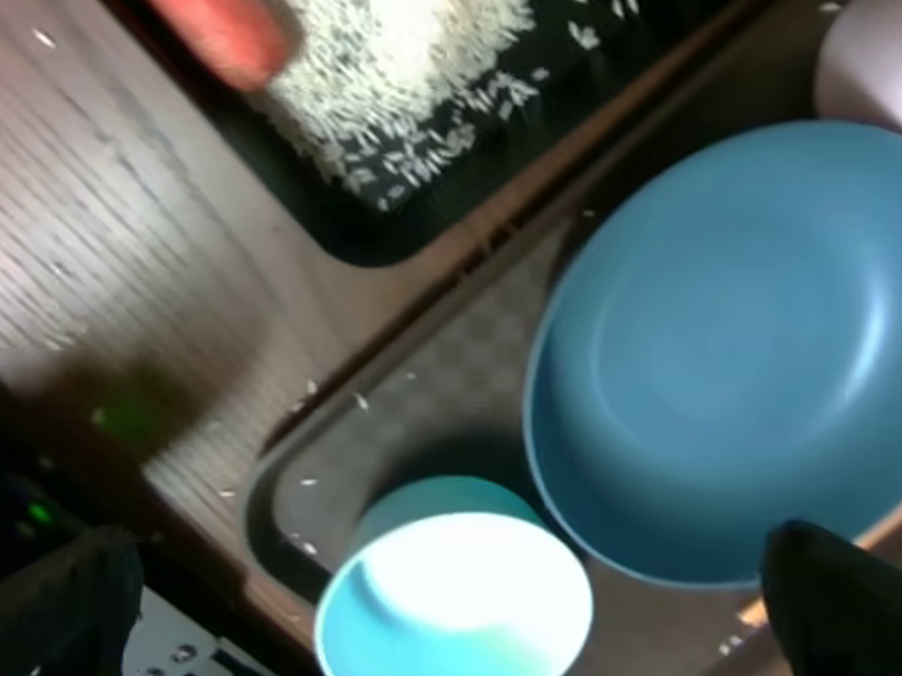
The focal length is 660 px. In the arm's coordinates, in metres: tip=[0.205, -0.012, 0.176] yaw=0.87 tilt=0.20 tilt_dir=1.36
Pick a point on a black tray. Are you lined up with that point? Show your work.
Black tray: pixel (405, 215)
Where the gripper would land: (372, 255)
Gap right in the picture ~ 0.014 m
Gap up in the picture ~ 0.013 m
Picture right, in the arm's axes = (cos(yaw), sin(yaw)) = (cos(0.87), sin(0.87)) = (0.645, 0.764)
Picture up, in the arm's axes = (-sin(yaw), cos(yaw)) = (-0.764, 0.645)
Move = gap right * picture right + gap up * picture up = 0.014 * (0.645, 0.764) + 0.013 * (-0.764, 0.645) = (-0.001, 0.019) m
New position = tip + move = (0.205, -0.012) + (-0.001, 0.019) = (0.204, 0.007) m
Distance to move = sqrt((-0.001)**2 + 0.019**2) = 0.019 m
Lined up (within 0.02 m)? 0.019 < 0.02, so yes
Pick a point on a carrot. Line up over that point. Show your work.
Carrot: pixel (205, 9)
Where the gripper would land: (372, 255)
Gap right in the picture ~ -0.050 m
Gap up in the picture ~ 0.085 m
Picture right, in the arm's axes = (cos(yaw), sin(yaw)) = (cos(0.87), sin(0.87)) = (0.645, 0.764)
Picture up, in the arm's axes = (-sin(yaw), cos(yaw)) = (-0.764, 0.645)
Move = gap right * picture right + gap up * picture up = -0.050 * (0.645, 0.764) + 0.085 * (-0.764, 0.645) = (-0.097, 0.017) m
New position = tip + move = (0.205, -0.012) + (-0.097, 0.017) = (0.108, 0.005) m
Distance to move = sqrt((-0.097)**2 + 0.017**2) = 0.098 m
Already lined up (within 0.02 m)? 0.098 >= 0.02, so no
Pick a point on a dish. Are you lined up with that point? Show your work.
Dish: pixel (771, 345)
Where the gripper would land: (372, 255)
Gap right in the picture ~ 0.186 m
Gap up in the picture ~ -0.051 m
Picture right, in the arm's axes = (cos(yaw), sin(yaw)) = (cos(0.87), sin(0.87)) = (0.645, 0.764)
Picture up, in the arm's axes = (-sin(yaw), cos(yaw)) = (-0.764, 0.645)
Move = gap right * picture right + gap up * picture up = 0.186 * (0.645, 0.764) + (-0.051) * (-0.764, 0.645) = (0.159, 0.109) m
New position = tip + move = (0.205, -0.012) + (0.159, 0.109) = (0.364, 0.097) m
Distance to move = sqrt(0.159**2 + 0.109**2) = 0.193 m
Lined up (within 0.02 m)? 0.193 >= 0.02, so no
